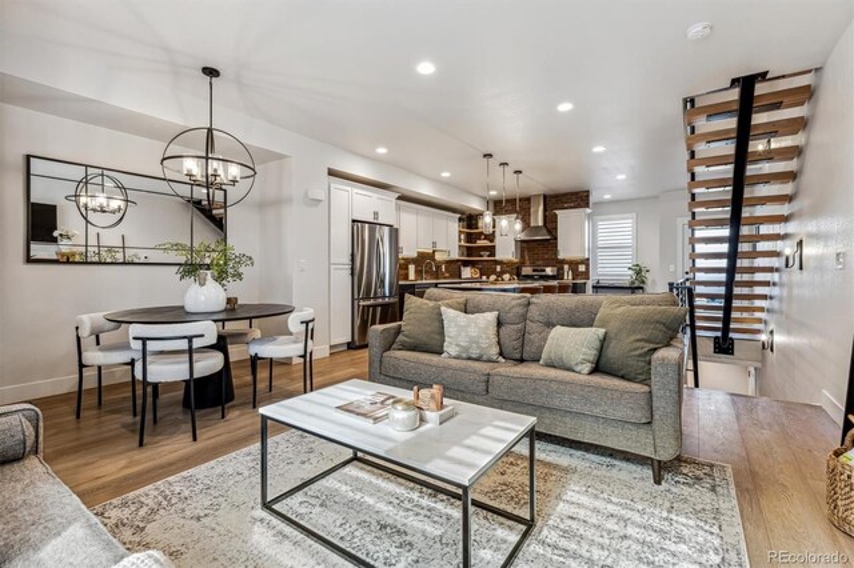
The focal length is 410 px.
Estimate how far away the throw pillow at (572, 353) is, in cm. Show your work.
Opposite edges: (545, 341), (600, 353)
Actual span: about 34.1 cm
Span in the image = sqrt((600 - 545)^2 + (353 - 341)^2) = 56 px
Distance from the camera = focal length * actual span / span in the image = 410 * 34.1 / 56 = 249.7 cm
